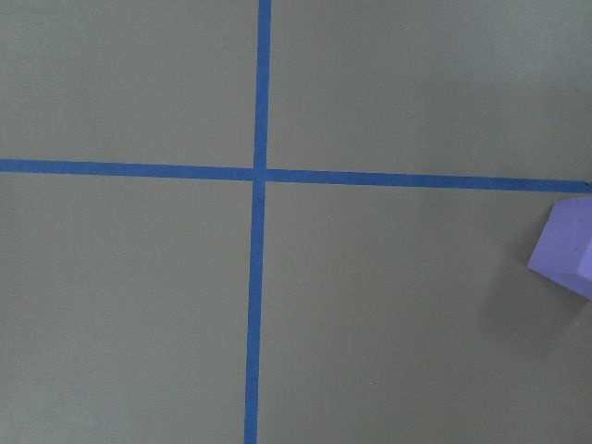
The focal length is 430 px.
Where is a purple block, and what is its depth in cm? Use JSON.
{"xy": [561, 256], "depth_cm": 30.4}
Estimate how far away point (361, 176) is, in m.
0.34
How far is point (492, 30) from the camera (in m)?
0.35
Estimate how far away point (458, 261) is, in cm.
34.4
